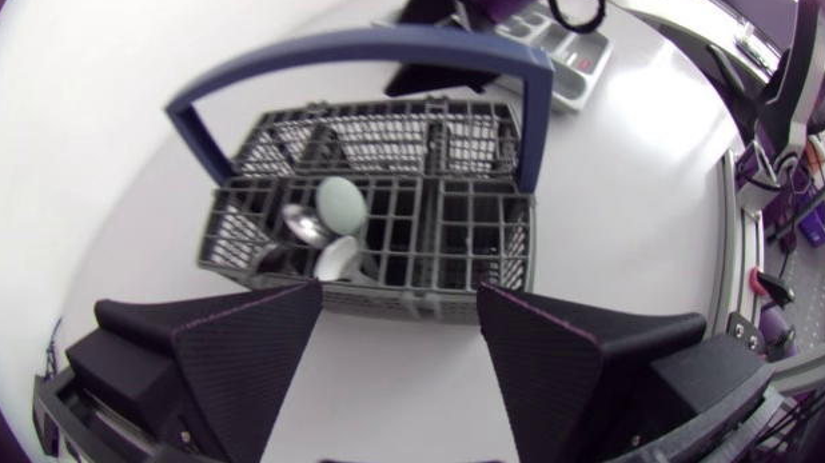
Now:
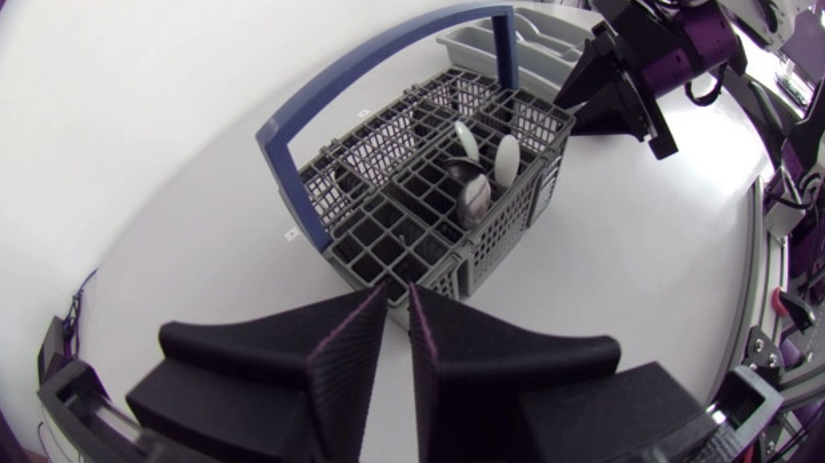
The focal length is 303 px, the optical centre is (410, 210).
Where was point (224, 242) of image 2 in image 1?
[173, 276]
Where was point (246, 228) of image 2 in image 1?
[191, 259]
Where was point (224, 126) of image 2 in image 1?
[159, 142]
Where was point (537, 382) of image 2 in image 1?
on the gripper
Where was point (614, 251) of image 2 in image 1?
[582, 245]
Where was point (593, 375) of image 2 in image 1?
on the gripper
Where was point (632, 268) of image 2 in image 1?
[602, 261]
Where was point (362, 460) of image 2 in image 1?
out of view
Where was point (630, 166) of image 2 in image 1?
[592, 146]
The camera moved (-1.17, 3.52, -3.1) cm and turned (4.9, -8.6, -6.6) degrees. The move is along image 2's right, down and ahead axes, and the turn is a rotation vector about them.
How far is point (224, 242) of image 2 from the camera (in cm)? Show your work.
Match in image 1: (173, 276)
Lens distortion: too large to triangulate
Estimated depth: about 37.2 cm
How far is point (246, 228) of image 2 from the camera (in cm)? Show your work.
Match in image 1: (191, 259)
Lens distortion: too large to triangulate
Estimated depth: about 37.9 cm
